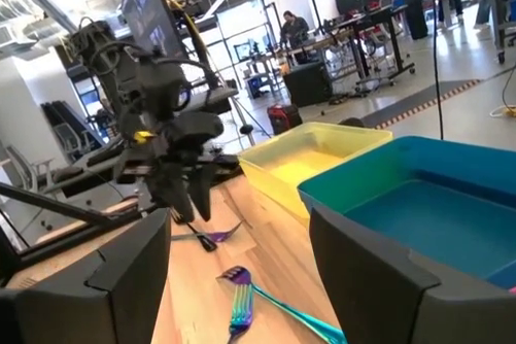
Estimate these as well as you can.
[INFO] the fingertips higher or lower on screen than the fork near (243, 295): Higher.
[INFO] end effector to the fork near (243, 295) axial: 21.0 centimetres.
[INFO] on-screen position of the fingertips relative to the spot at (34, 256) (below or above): Above.
